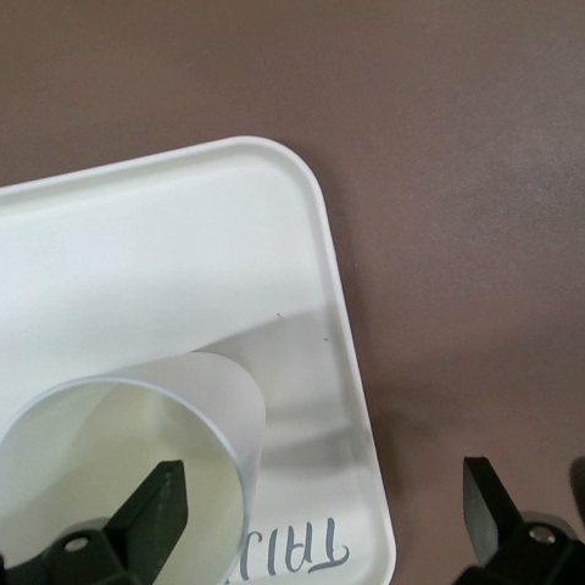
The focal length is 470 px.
Lateral shift needed to align the end effector with the tray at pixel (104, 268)? Roughly is fine.
left by 4 in
Gripper aimed at the white cup, within 1.8 in?
no
How far does the TCP still need to travel forward to reach the level of the tray? Roughly is fine.
about 2 in
